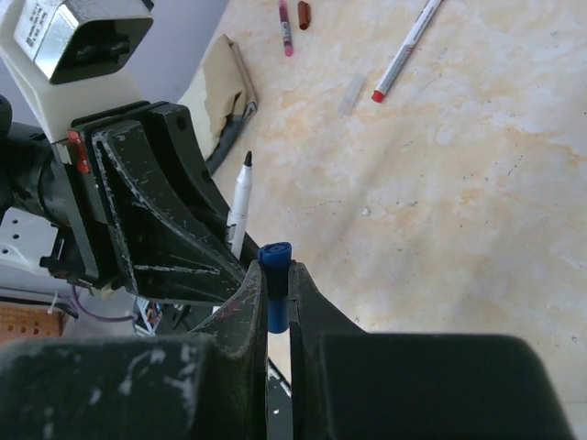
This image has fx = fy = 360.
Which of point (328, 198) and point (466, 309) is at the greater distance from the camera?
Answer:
Point (328, 198) is further.
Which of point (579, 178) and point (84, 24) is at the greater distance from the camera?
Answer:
Point (579, 178) is further.
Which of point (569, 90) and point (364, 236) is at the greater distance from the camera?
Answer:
Point (364, 236) is further.
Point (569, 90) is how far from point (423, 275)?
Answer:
Close to 14.9 centimeters.
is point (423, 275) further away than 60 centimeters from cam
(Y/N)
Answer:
N
